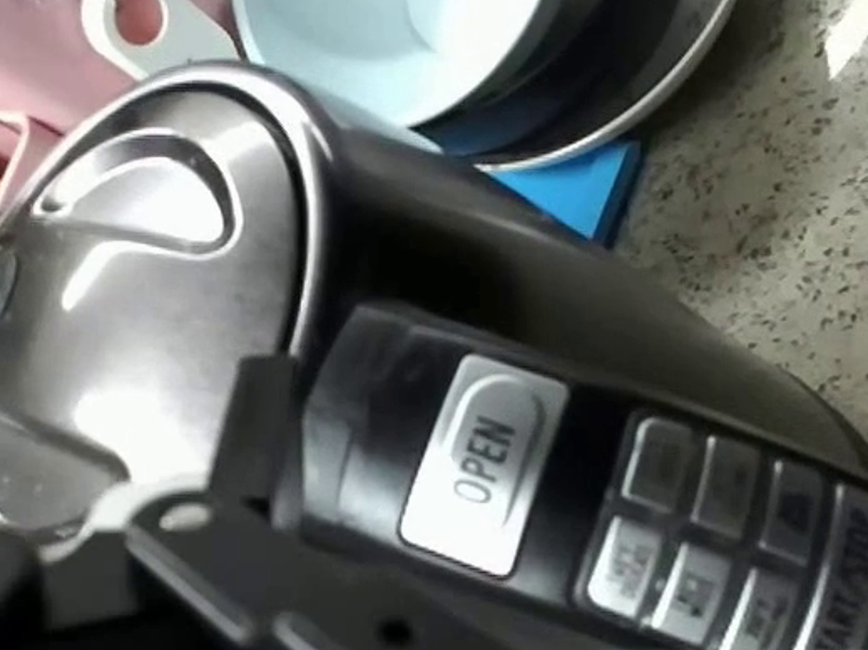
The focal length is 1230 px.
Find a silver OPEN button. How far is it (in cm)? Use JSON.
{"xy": [484, 465], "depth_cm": 17.7}
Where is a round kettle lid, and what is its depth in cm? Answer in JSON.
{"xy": [132, 266], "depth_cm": 22.0}
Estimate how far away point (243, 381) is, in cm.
14.5
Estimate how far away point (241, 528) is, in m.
0.113
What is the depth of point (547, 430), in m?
0.178
